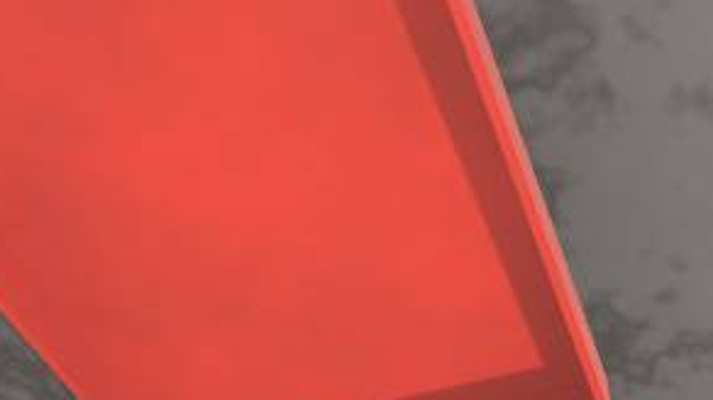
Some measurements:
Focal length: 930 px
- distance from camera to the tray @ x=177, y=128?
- Roughly 9.7 inches.
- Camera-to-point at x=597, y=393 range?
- Roughly 10.6 inches.
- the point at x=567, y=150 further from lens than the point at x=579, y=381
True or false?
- False.
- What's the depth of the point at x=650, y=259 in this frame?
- Roughly 10.3 inches.
